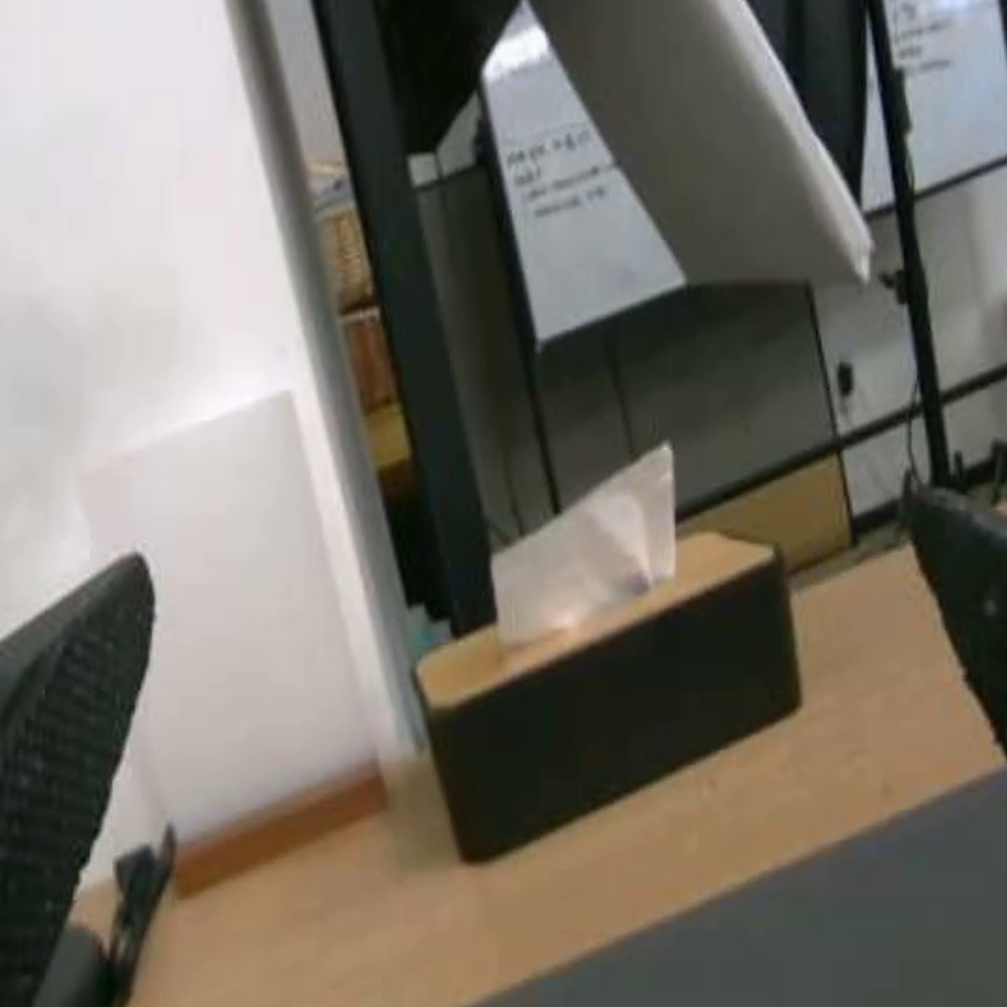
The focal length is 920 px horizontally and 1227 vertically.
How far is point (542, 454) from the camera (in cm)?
271.2
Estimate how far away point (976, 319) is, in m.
2.676
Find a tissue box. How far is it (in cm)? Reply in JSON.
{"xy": [546, 730], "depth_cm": 52.3}
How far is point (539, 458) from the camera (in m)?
2.727
